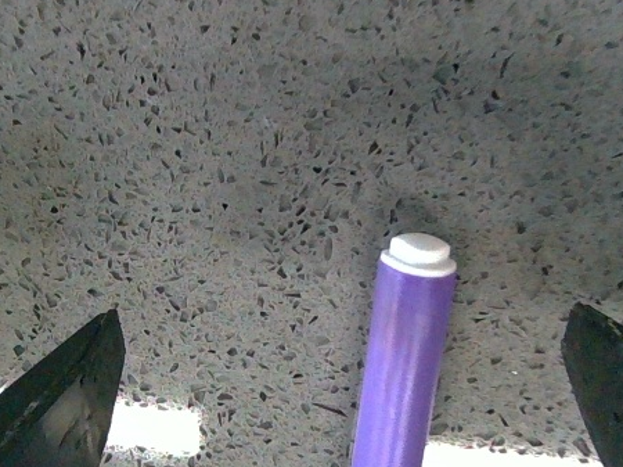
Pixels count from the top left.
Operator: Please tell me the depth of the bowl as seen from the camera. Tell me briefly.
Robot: I don't see a bowl.
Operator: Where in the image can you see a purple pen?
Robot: (x=400, y=401)
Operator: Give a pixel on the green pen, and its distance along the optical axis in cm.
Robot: I can't find the green pen in this picture.
